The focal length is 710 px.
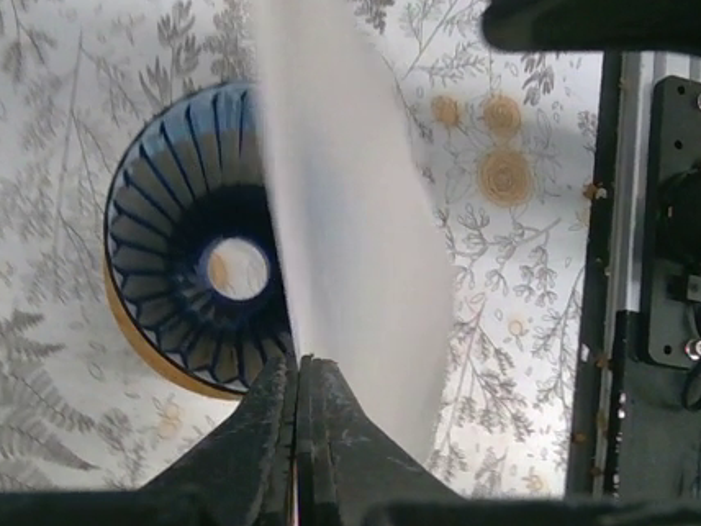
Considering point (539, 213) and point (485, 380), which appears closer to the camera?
point (485, 380)

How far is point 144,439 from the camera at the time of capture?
373 millimetres

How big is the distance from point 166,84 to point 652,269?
0.329m

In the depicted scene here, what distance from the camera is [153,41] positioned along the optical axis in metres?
0.411

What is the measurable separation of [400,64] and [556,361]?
0.213 metres

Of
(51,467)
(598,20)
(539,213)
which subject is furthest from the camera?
(539,213)

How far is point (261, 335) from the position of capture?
0.246 m

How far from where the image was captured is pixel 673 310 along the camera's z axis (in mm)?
469

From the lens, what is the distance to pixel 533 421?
1.442 ft

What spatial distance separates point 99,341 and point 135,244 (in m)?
0.188

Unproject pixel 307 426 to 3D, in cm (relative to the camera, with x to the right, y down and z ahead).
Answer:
(-0.6, 2.4, 10.1)

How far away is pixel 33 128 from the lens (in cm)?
38.3

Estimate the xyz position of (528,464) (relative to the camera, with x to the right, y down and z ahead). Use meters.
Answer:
(0.109, 0.124, 0.434)

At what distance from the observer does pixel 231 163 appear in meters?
0.245

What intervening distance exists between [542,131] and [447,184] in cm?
8.0

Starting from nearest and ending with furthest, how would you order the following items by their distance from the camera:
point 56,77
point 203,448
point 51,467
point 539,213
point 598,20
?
point 203,448 < point 598,20 < point 51,467 < point 56,77 < point 539,213

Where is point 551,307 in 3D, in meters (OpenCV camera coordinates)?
(0.128, 0.029, 0.456)

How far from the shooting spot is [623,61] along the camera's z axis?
1.652 feet

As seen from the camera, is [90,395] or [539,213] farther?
[539,213]

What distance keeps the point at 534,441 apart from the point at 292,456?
376mm

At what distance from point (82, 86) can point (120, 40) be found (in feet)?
0.117

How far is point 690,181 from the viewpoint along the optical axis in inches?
18.20
